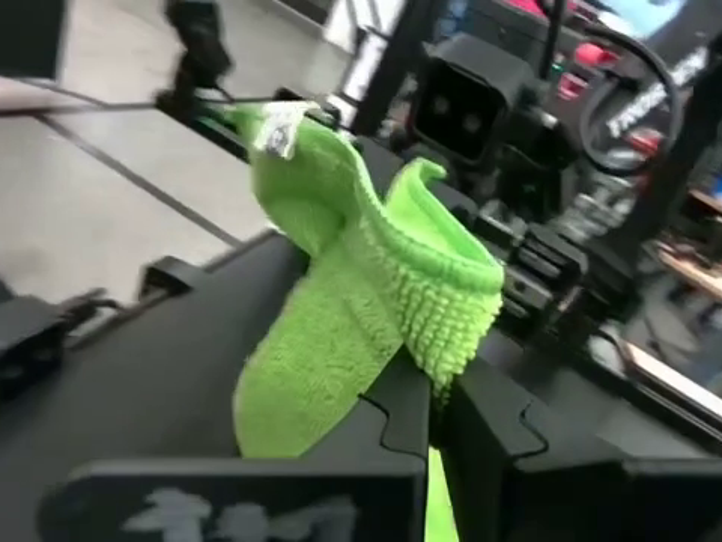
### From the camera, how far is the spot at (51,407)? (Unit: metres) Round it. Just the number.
0.27

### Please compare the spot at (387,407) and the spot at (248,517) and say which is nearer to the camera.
spot at (248,517)

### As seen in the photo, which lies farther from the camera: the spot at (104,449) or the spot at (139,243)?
spot at (139,243)

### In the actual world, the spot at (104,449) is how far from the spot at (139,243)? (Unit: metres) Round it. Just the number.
1.60

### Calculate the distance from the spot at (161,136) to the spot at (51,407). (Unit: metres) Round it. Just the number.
2.42

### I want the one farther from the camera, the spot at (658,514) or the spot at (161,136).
spot at (161,136)

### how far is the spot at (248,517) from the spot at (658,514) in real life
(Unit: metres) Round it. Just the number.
0.03

